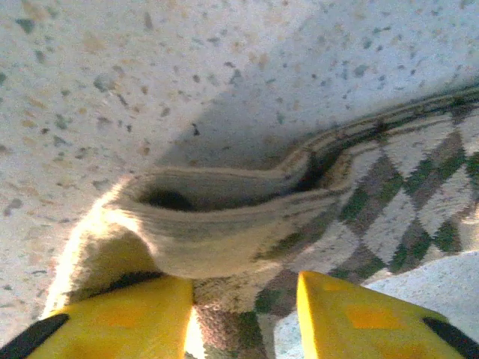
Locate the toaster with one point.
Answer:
I'd need a view that shows the toaster, and this one doesn't.
sock visible?
Answer:
Yes
